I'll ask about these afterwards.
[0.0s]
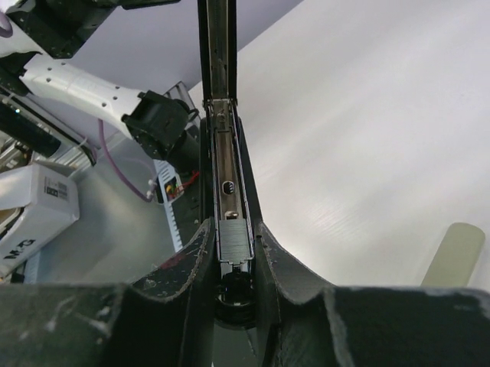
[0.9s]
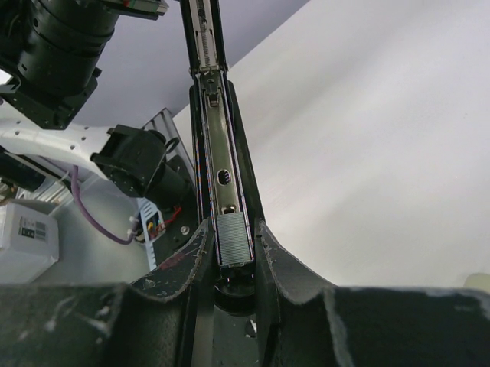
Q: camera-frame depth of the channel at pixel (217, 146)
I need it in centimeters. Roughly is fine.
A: 15
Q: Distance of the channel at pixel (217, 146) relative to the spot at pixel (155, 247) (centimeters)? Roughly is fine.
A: 37
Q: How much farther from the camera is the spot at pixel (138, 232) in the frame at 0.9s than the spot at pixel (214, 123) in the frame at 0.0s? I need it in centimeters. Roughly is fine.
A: 35
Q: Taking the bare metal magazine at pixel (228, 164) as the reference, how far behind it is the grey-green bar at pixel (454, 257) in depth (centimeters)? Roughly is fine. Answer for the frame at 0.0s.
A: 10
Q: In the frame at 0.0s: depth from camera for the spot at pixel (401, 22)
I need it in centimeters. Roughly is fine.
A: 48
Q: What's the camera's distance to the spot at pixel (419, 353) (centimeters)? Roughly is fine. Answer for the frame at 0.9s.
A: 3
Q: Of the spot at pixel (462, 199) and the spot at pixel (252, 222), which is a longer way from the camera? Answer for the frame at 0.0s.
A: spot at pixel (462, 199)
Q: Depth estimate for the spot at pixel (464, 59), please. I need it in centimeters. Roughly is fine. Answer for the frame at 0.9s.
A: 36
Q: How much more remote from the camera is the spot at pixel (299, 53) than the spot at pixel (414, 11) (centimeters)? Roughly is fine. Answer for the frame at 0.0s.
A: 10
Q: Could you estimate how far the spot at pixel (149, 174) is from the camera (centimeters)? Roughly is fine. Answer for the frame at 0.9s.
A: 42
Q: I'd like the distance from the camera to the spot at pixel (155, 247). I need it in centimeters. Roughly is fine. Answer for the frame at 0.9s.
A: 47
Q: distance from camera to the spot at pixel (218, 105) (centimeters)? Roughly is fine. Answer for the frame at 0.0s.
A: 18
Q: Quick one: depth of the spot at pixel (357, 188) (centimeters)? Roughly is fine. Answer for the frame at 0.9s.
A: 35
